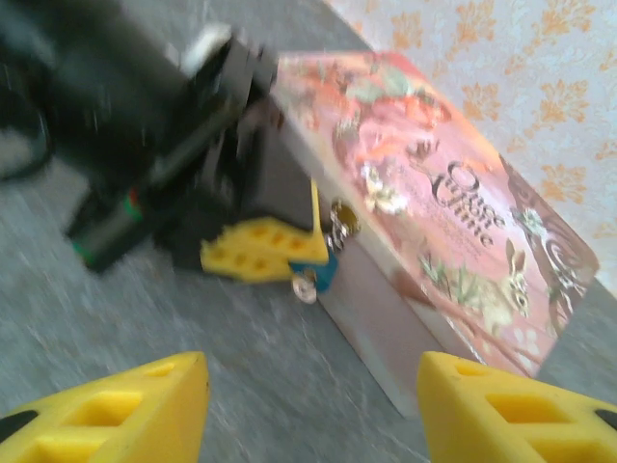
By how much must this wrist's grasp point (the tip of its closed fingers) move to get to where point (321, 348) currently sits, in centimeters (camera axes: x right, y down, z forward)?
(0.5, 4.3, 15.1)

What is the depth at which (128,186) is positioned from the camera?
0.13 meters

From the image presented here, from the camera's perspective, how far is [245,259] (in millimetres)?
170

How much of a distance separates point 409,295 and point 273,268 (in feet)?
0.24

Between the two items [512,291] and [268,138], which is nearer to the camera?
[268,138]

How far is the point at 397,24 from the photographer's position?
522mm

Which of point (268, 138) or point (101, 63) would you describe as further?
point (268, 138)

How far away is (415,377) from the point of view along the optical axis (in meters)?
0.22

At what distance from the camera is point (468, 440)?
2.61 inches

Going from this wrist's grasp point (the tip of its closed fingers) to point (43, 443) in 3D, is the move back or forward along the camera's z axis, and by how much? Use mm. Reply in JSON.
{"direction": "back", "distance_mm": 35}

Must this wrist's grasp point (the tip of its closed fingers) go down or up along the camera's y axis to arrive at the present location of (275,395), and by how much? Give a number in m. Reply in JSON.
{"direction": "down", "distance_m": 0.061}

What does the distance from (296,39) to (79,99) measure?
1.305ft

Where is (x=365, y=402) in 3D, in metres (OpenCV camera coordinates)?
(0.034, 0.110, 0.236)

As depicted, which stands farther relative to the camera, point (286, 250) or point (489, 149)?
point (489, 149)

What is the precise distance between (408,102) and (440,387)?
0.26m

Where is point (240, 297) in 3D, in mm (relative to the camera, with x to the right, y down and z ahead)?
(-46, 44, 241)

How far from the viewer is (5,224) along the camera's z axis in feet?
0.68

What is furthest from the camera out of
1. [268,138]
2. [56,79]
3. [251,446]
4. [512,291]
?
[512,291]

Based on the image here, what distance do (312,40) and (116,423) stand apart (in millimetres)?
485

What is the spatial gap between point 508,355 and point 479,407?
5.72 inches

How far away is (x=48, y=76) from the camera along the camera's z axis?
0.11m

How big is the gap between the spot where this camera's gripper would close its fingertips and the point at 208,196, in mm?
67

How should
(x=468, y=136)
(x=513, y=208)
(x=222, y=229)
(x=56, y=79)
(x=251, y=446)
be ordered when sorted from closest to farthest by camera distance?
(x=56, y=79) < (x=222, y=229) < (x=251, y=446) < (x=513, y=208) < (x=468, y=136)

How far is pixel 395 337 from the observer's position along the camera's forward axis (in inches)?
8.55

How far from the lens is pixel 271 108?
227mm

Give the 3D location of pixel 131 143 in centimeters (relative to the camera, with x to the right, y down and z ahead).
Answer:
(-5.9, -2.8, 12.2)
